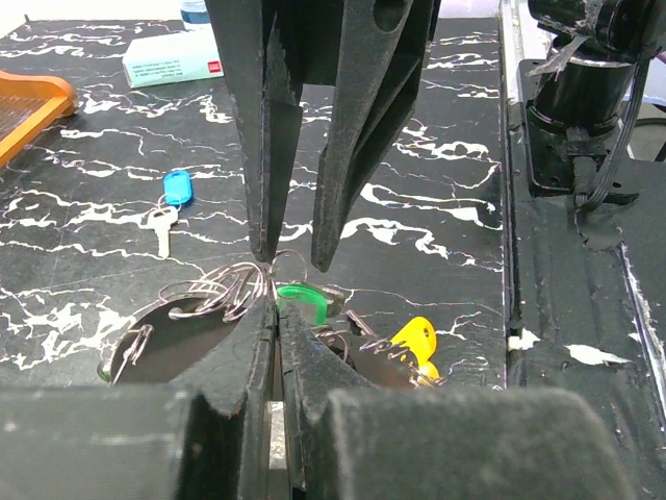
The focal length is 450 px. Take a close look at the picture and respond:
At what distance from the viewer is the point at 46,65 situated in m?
0.55

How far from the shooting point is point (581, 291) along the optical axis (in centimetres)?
29.1

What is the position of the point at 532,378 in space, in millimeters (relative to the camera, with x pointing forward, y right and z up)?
(253, 106, -69)

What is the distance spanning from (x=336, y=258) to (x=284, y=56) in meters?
0.18

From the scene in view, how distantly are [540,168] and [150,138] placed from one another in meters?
0.34

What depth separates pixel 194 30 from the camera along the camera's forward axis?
0.52 m

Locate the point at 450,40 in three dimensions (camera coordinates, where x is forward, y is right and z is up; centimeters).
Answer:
(52.8, 13.1, 23.8)

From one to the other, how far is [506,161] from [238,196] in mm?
217

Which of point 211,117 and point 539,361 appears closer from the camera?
point 539,361

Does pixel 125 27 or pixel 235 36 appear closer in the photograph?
pixel 235 36

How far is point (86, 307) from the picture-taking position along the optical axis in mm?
287

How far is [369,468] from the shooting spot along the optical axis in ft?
0.10

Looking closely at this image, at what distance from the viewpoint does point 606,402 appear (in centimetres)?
24.3

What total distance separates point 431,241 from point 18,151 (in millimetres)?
379

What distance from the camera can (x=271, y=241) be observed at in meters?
0.15

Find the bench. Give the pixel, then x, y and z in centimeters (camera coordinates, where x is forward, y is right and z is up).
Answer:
(7, 271), at (31.1, -24.4, -1.6)

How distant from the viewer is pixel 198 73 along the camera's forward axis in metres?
0.49

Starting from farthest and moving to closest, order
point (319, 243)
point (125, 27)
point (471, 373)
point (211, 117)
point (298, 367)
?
point (125, 27) → point (211, 117) → point (471, 373) → point (319, 243) → point (298, 367)
